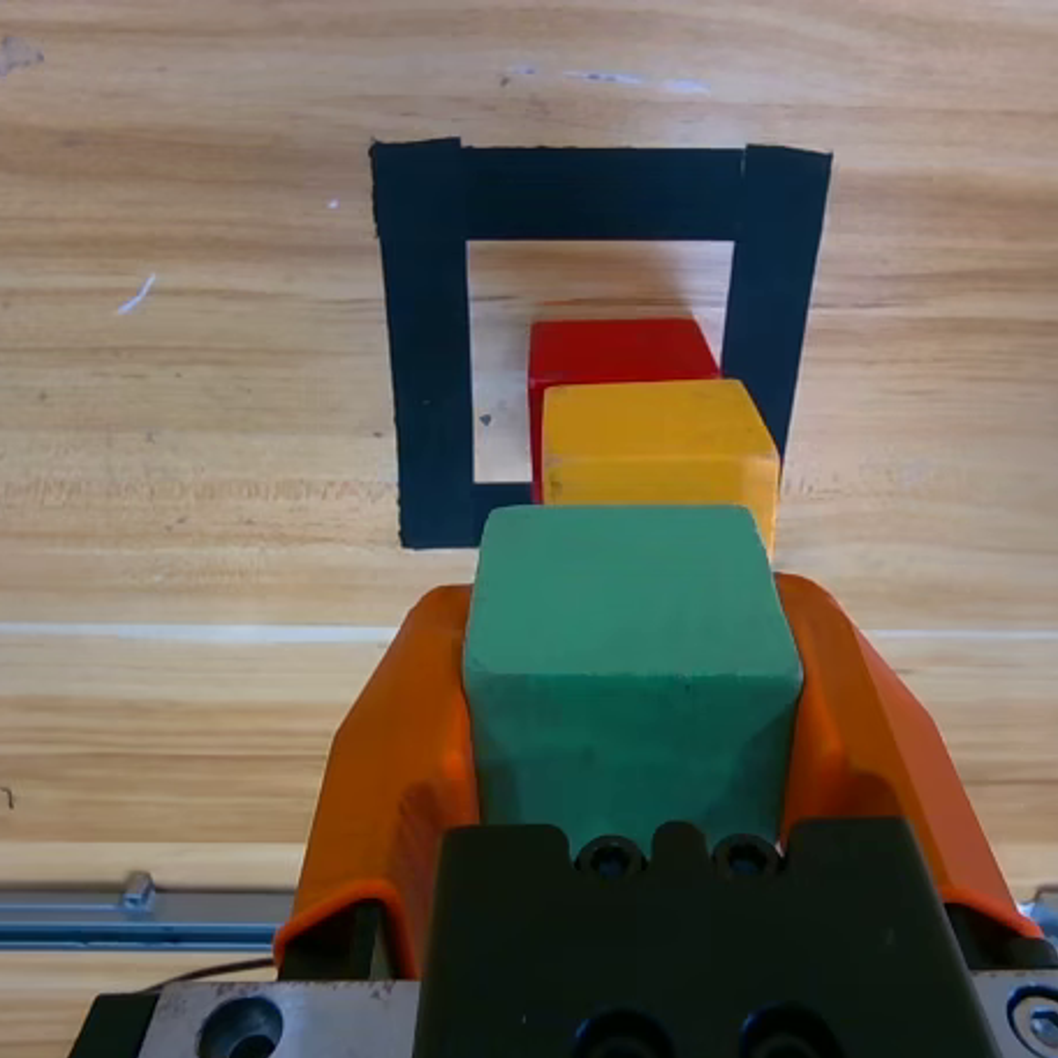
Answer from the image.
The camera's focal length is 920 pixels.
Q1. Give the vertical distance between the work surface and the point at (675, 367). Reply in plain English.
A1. Relative to the work surface, the height of the point at (675, 367) is 3.1 cm.

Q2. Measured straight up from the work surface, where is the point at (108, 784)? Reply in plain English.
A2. The point at (108, 784) is 0.0 cm above the work surface.

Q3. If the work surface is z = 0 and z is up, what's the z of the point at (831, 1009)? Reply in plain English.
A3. Measured up from the work surface, the point at (831, 1009) is at 18.2 cm.

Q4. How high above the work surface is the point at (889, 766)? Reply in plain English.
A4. Measured up from the work surface, the point at (889, 766) is at 15.0 cm.

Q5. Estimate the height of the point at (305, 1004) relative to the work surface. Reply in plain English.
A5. The point at (305, 1004) is 17.5 cm above the work surface.

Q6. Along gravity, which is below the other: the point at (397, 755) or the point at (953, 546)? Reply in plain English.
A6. Of the point at (397, 755) and the point at (953, 546), the point at (953, 546) is lower.

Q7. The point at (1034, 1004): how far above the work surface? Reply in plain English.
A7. The point at (1034, 1004) is 17.8 cm above the work surface.

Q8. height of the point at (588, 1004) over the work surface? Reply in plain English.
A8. Measured up from the work surface, the point at (588, 1004) is at 18.1 cm.

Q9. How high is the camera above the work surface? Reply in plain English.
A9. The camera is 21.9 cm above the work surface.

